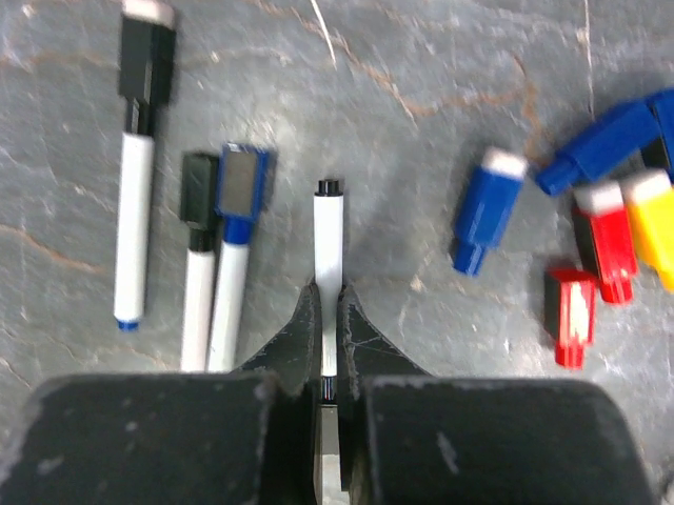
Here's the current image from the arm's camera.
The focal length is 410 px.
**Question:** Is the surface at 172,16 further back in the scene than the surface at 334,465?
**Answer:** Yes

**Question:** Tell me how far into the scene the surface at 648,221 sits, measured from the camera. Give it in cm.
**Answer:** 12.6 centimetres

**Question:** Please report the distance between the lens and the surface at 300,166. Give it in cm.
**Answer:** 14.0 centimetres

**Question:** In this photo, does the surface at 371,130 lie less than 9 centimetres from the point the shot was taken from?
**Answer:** No

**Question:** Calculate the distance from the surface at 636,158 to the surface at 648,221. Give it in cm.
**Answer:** 2.2 centimetres

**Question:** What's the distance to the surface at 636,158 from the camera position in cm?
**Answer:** 13.2 centimetres

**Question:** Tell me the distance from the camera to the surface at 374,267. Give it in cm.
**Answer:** 14.8 centimetres

